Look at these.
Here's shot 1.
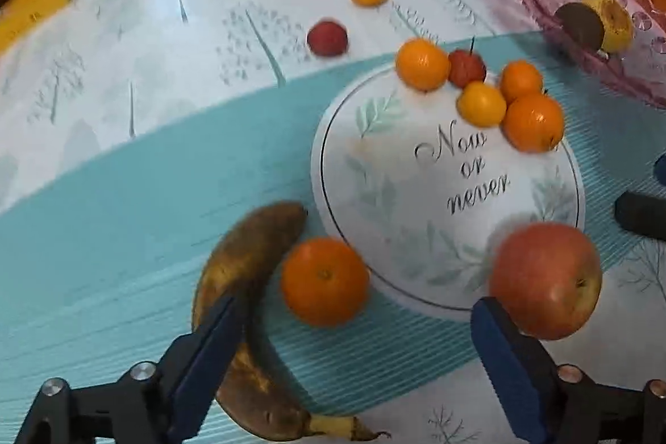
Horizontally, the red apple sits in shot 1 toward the right.
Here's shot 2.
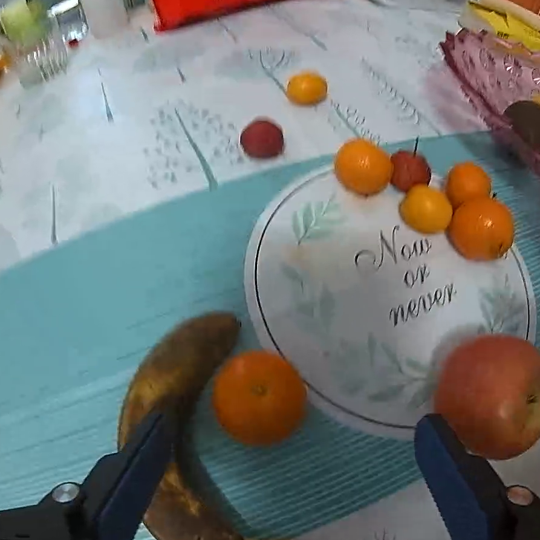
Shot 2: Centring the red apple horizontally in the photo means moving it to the left.
